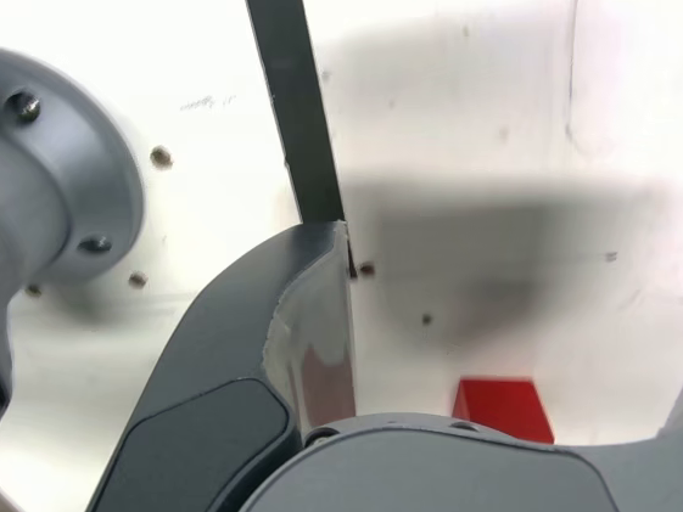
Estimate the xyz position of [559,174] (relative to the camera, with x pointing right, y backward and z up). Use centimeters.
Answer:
(9.0, -19.6, 3.3)

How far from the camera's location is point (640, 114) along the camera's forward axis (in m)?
0.181

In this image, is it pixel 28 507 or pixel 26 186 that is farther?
pixel 28 507

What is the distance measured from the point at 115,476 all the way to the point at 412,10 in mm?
164

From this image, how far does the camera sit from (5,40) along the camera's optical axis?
17.8 centimetres

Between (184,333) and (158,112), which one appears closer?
(184,333)

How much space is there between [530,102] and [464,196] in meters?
0.044

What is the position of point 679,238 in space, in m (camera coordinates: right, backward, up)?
(0.150, -0.209, 0.007)

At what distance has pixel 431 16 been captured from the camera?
6.57 inches

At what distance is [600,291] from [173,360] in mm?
210

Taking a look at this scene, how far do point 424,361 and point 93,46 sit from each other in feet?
0.687

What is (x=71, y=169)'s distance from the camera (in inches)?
7.28

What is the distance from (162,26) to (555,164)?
0.160 metres

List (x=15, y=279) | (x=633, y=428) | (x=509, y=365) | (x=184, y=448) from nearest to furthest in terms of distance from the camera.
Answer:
(x=184, y=448) → (x=15, y=279) → (x=509, y=365) → (x=633, y=428)

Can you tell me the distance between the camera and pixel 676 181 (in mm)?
195

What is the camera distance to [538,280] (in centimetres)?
22.5

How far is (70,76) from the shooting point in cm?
18.4

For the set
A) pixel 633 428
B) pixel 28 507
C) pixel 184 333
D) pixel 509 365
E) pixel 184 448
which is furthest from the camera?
pixel 28 507

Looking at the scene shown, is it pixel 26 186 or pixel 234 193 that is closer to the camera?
pixel 26 186

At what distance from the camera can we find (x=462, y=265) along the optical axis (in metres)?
0.222

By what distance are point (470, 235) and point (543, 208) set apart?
0.032 metres

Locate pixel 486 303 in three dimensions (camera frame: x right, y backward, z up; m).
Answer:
(0.071, -0.234, -0.024)

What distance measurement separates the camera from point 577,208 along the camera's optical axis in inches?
8.01
